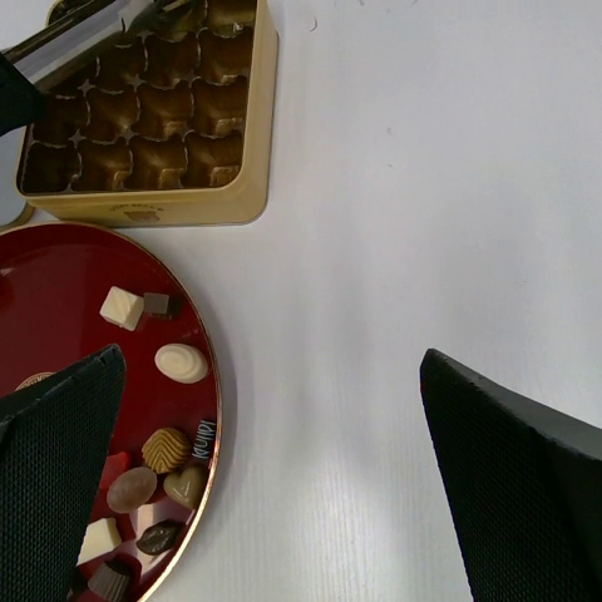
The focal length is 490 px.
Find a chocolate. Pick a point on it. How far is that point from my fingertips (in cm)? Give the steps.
Where the fingertips would meet: pixel (269, 359), depth ≈ 14.9 cm
Chocolate: pixel (158, 538), depth ≈ 31.9 cm
Forward = object depth - fingertip depth = 31.9 - 14.9 = 17.0 cm
Right of the fingertips ≈ -7.6 cm
Down from the fingertips ≈ 13.8 cm
Total distance = √(forward² + right² + down²) = √(17.0² + (-7.6)² + 13.8²) = 23.2 cm
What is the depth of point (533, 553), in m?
0.083
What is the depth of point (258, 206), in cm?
36.3
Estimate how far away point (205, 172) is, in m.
0.373
